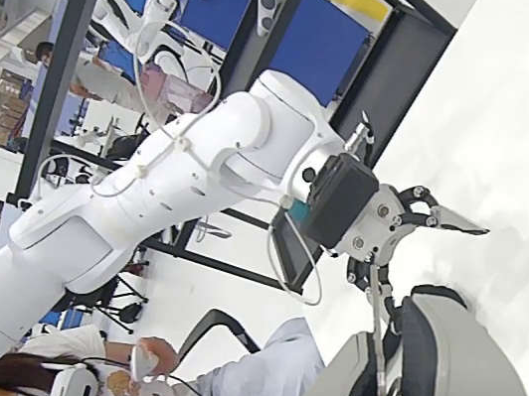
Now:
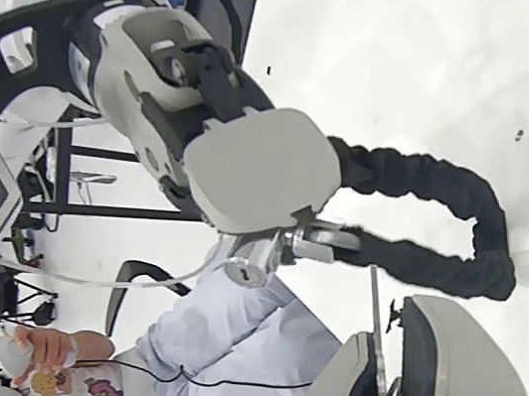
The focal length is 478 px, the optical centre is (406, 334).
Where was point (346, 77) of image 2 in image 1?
[436, 238]
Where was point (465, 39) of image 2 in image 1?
out of view
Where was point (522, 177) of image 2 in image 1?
out of view
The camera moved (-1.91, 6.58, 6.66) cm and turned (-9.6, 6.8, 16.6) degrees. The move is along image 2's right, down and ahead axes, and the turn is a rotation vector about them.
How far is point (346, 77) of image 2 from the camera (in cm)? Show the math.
In image 1: (436, 238)
Lens distortion: too large to triangulate
Depth ≈ 52.4 cm
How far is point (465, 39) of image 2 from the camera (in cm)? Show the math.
In image 1: out of view, so can't triangulate
Depth ≈ 41.8 cm
